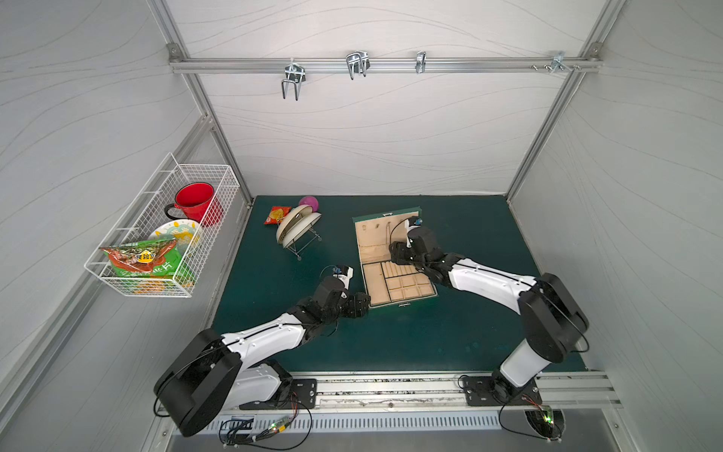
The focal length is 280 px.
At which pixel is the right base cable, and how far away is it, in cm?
(462, 386), 76.8 cm
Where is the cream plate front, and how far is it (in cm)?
(310, 221), 91.7 cm
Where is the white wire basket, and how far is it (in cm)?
(197, 199), 67.3 cm
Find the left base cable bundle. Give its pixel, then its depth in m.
(233, 433), 0.695 m
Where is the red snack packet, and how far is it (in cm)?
(276, 214), 114.8 cm
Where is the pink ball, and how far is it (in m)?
(310, 200), 1.145 m
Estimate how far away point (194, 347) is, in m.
0.449
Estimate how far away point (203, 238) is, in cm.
64.7
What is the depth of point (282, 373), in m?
0.654
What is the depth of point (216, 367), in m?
0.426
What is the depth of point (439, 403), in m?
0.746
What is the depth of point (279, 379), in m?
0.635
